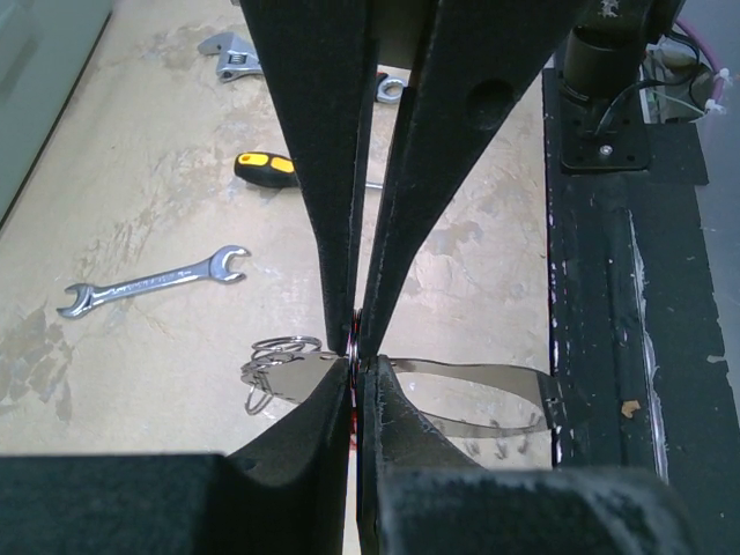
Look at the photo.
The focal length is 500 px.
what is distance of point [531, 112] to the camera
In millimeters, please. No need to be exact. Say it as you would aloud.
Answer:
Four hundred fifty-six millimetres.
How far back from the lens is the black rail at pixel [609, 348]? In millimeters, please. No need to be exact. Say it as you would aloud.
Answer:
Three hundred forty millimetres.
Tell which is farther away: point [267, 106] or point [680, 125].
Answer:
Point [267, 106].
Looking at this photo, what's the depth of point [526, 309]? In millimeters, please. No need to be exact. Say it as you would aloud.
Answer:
Three hundred sixty-eight millimetres.
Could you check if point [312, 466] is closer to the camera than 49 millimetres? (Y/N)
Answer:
N.
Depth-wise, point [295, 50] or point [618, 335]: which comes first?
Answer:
Point [295, 50].
